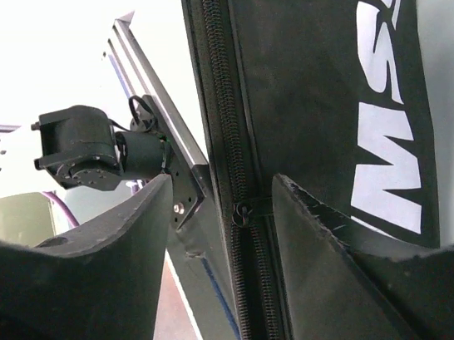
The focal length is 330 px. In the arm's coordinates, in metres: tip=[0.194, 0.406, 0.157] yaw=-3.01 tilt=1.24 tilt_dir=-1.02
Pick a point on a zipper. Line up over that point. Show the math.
Zipper: at (246, 229)
Going straight down, the gripper lands at: (222, 180)
Gap right in the image ≈ 0.006 m
Gap up in the image ≈ -0.022 m
Image right, in the arm's axes = (cos(yaw), sin(yaw)) = (cos(-3.01), sin(-3.01)) = (-0.991, -0.131)
Image up, in the arm's axes = (-sin(yaw), cos(yaw)) = (0.131, -0.991)
Move = gap right * image right + gap up * image up = 0.006 * (-0.991, -0.131) + (-0.022) * (0.131, -0.991) = (-0.009, 0.021) m
New position = tip + move = (0.194, 0.406) + (-0.009, 0.021) = (0.185, 0.427) m
Length of the move = sqrt((-0.009)^2 + 0.021^2) = 0.023 m
Already lined up (within 0.02 m)? 0.023 >= 0.02, so no
